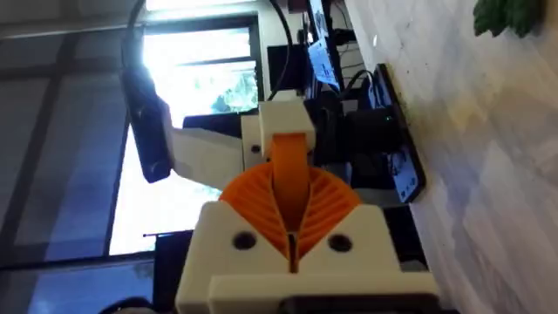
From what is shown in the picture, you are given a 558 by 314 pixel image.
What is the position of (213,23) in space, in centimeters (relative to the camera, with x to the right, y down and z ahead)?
(-47.7, -88.1, 218.5)

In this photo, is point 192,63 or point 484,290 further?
point 192,63

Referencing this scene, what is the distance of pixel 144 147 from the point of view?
1.018ft

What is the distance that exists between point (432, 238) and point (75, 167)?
1996 millimetres

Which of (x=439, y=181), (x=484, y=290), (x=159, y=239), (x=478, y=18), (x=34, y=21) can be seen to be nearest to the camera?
(x=478, y=18)

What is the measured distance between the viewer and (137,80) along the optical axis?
295 mm

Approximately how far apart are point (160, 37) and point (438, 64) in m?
2.234

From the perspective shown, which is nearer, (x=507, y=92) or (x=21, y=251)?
(x=507, y=92)

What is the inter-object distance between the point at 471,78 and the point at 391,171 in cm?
18.8

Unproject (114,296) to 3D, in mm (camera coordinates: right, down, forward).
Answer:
(-871, 749, 1649)

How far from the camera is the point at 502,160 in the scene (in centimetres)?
24.1

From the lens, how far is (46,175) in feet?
5.908

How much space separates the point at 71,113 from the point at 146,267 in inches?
40.75

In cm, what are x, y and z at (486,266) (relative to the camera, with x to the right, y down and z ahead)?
(17.3, 9.7, 26.9)

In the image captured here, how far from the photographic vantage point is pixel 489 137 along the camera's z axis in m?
0.253

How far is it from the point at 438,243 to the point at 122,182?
182.7 cm

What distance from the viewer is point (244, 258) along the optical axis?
130 millimetres

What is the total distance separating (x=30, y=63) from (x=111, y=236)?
4.112 ft

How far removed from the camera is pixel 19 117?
6.224 feet

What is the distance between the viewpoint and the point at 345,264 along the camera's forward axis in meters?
0.128

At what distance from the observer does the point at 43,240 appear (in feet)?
5.590

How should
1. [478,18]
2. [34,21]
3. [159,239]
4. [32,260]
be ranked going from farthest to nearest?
[34,21] > [32,260] > [159,239] > [478,18]
